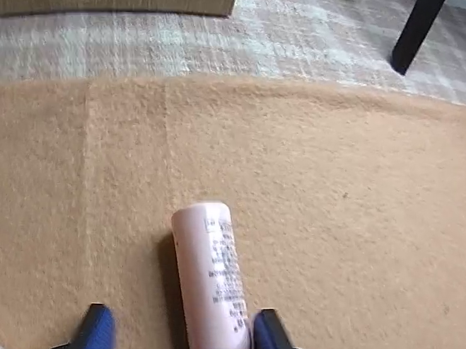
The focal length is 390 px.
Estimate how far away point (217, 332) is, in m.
0.11
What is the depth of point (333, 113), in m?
0.18
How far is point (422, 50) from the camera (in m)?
0.23
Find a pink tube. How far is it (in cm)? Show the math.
Pixel: (212, 288)
Edge pixels: (185, 319), (247, 310)
Size in pixels = sqrt((247 - 185)**2 + (319 - 310)**2) = 63 px
Real size ~ 2.0 cm
Distance from the camera = focal length * real size / size in pixels = 390 * 2.0 / 63 = 12.4 cm
